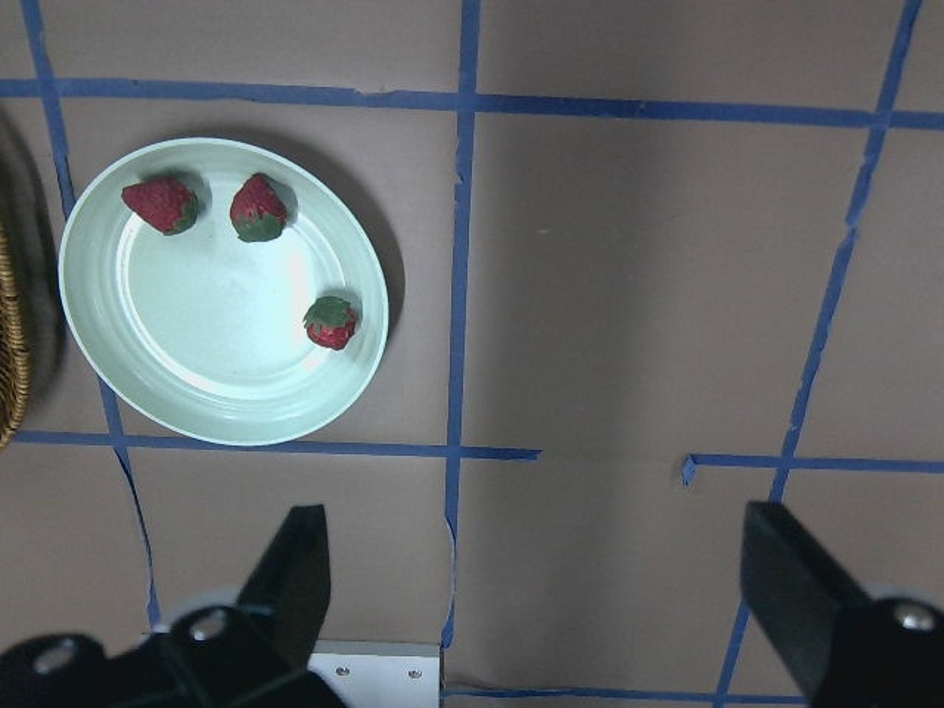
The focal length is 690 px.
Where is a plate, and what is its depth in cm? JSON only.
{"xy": [185, 320], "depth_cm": 43.8}
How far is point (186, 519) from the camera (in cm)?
51.2
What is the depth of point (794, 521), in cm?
13.3
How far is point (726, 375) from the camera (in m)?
0.461
